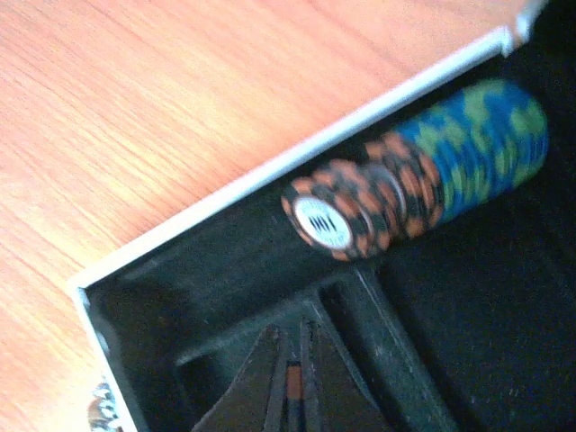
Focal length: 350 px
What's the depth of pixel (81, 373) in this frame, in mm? 184mm, roughly.
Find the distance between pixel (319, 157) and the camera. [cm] About 14.4cm.
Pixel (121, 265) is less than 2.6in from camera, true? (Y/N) N
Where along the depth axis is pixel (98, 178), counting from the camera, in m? Somewhere near 0.189m.
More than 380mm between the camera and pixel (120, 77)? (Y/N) N
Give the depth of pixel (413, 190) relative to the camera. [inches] It's 4.9in away.
